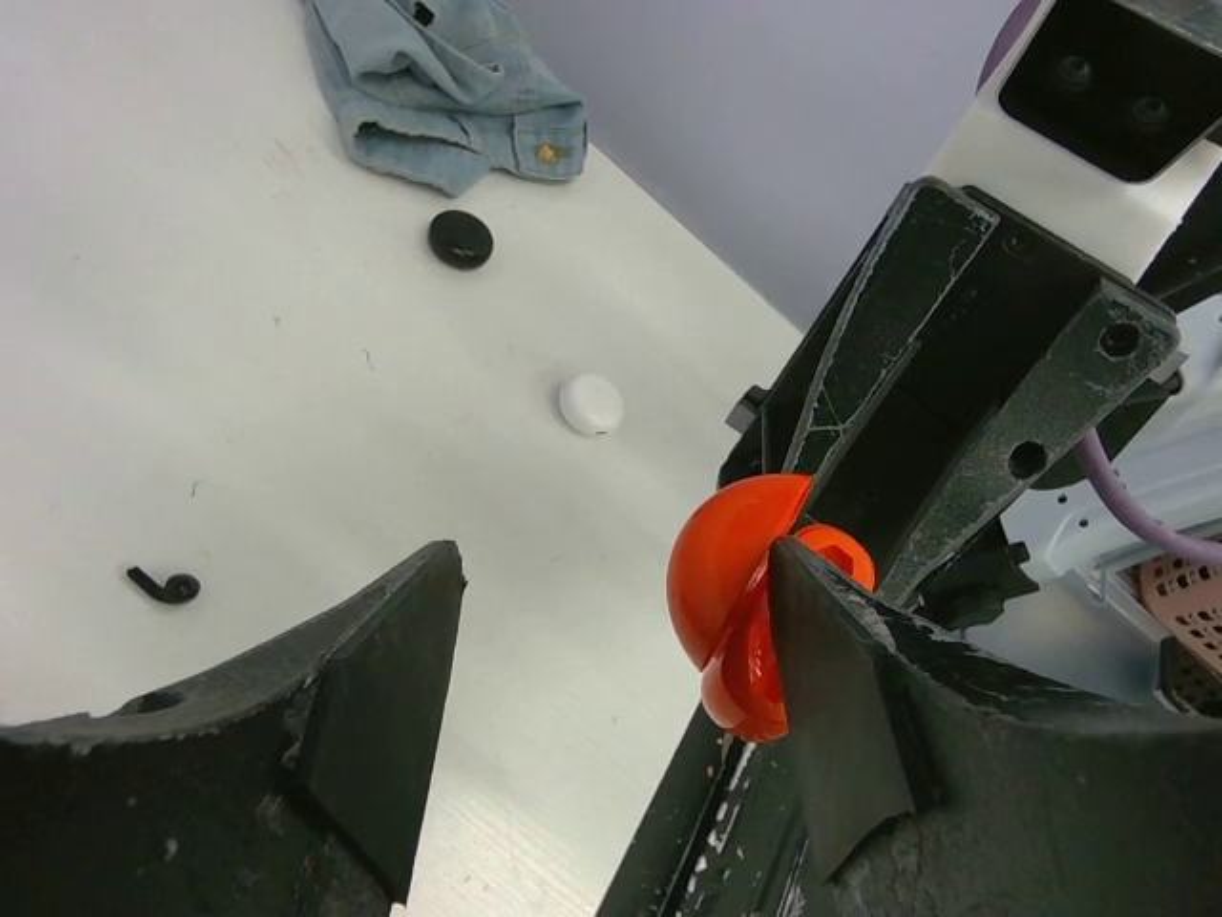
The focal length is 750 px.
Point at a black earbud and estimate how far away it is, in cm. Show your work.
Position in the image: (180, 587)
Edges: (135, 584), (199, 592)
Size in the image = √((199 - 135)² + (592 - 584)²) = 64 px
Real size ≈ 2.9 cm
Distance = focal length · real size / size in the image = 750 · 2.9 / 64 = 34.0 cm
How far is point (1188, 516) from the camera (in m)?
0.41
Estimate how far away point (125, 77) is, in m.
0.49
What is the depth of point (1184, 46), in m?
0.14
